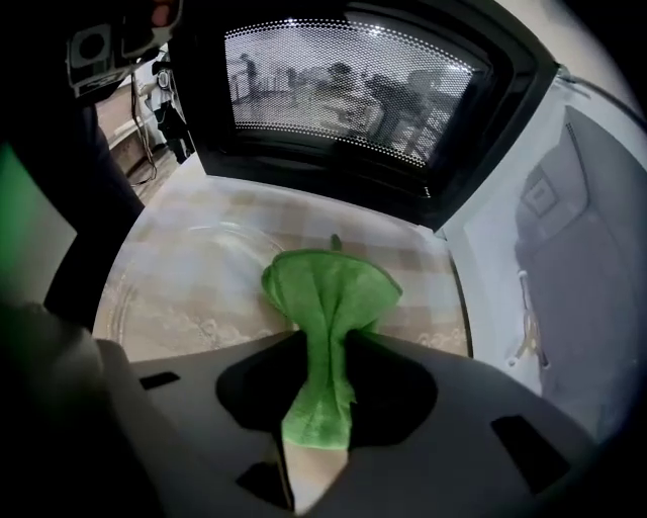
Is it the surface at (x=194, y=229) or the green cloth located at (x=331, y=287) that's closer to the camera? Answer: the green cloth located at (x=331, y=287)
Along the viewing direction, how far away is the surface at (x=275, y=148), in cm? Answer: 14.6 cm
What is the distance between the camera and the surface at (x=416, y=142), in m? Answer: 0.116 m
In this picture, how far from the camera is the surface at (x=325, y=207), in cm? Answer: 19.3 cm
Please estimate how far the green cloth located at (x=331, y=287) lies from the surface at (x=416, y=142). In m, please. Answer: 0.158 m
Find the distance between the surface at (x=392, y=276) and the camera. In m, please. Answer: 0.158 m
